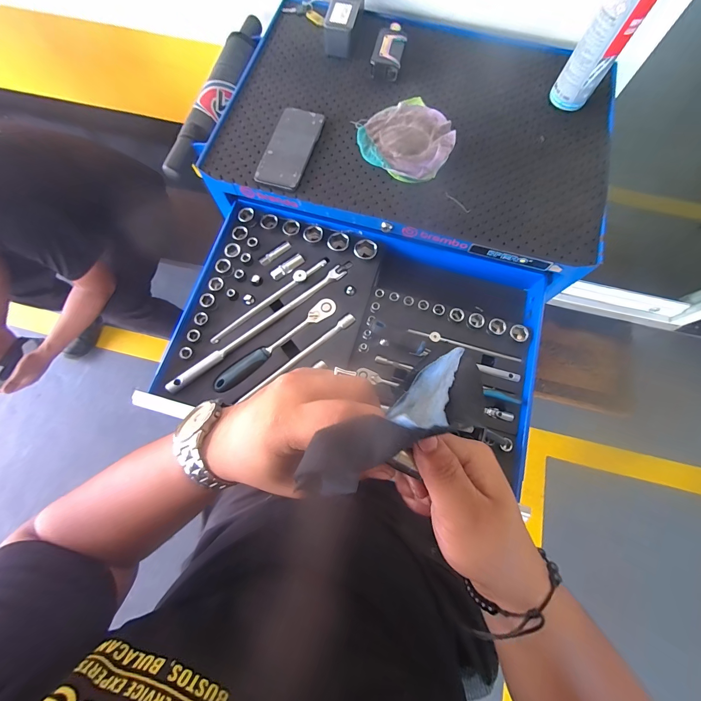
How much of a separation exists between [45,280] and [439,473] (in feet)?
4.97

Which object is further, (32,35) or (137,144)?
(137,144)

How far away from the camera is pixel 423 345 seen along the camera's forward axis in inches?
20.44

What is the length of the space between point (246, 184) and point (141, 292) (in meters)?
0.71

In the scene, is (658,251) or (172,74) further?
(658,251)

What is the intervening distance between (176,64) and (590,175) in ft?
5.49

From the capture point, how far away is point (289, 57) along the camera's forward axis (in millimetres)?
606

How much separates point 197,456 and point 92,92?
183.9 centimetres

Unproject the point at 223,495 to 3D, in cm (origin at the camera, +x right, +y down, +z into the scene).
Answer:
(-20.2, 22.9, 50.1)

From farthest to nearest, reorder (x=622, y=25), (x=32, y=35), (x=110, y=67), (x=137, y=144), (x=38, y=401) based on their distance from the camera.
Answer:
(x=137, y=144), (x=38, y=401), (x=110, y=67), (x=32, y=35), (x=622, y=25)

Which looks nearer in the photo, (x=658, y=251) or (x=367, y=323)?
(x=367, y=323)

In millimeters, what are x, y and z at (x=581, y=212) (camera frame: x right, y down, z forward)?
(374, -224, 511)

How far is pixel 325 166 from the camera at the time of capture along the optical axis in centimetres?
53.8

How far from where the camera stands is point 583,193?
51.7 centimetres

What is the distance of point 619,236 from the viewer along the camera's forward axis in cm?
170.8

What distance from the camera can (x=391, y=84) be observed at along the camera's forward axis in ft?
1.90

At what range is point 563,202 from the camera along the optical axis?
20.35 inches

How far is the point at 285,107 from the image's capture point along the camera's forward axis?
575mm

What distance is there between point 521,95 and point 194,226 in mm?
1150

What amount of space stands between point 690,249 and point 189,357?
7.116ft

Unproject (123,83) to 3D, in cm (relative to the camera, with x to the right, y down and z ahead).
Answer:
(-94.4, -111.2, 131.2)

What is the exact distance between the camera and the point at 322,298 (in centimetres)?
56.1

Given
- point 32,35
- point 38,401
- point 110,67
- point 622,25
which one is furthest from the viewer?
point 38,401
